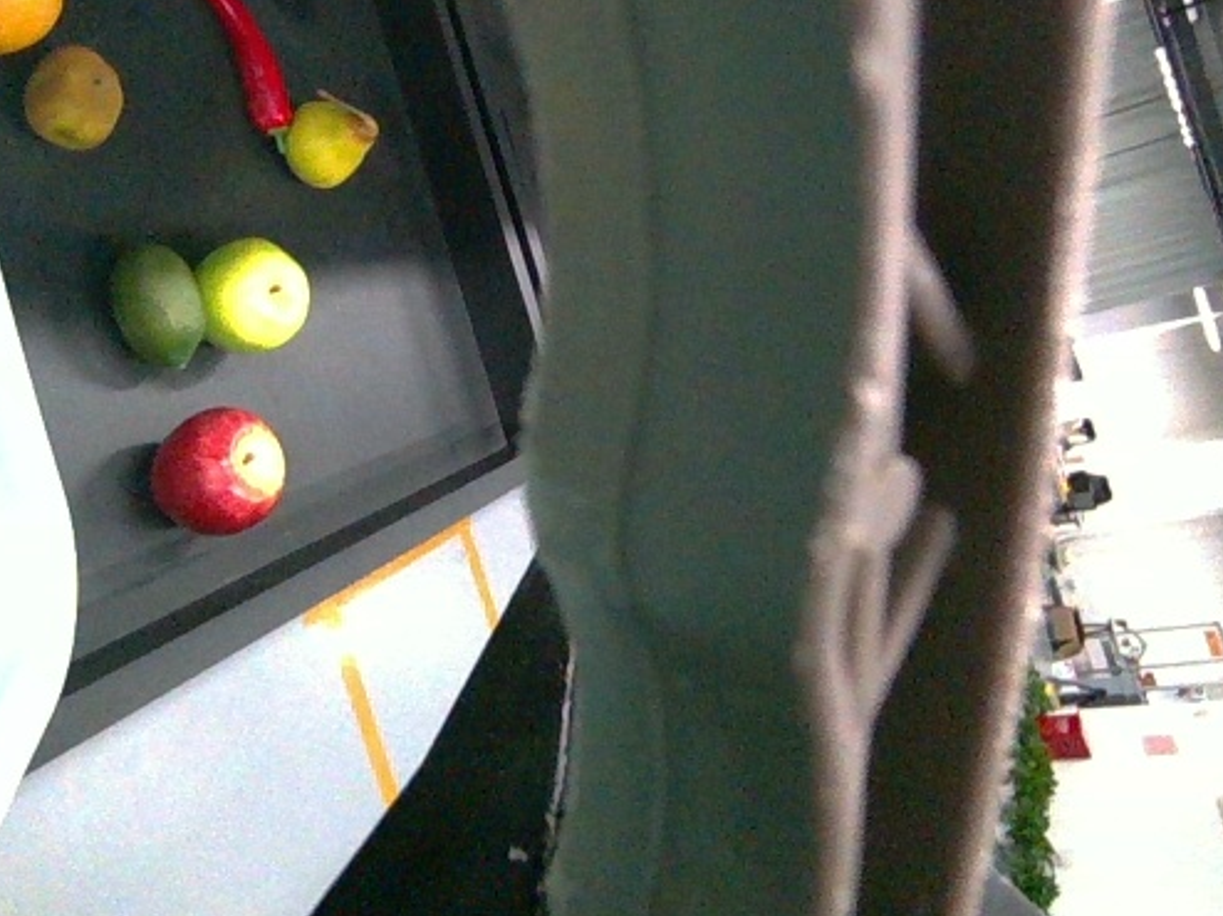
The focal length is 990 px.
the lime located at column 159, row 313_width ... 0.05 m
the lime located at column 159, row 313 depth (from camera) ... 0.61 m
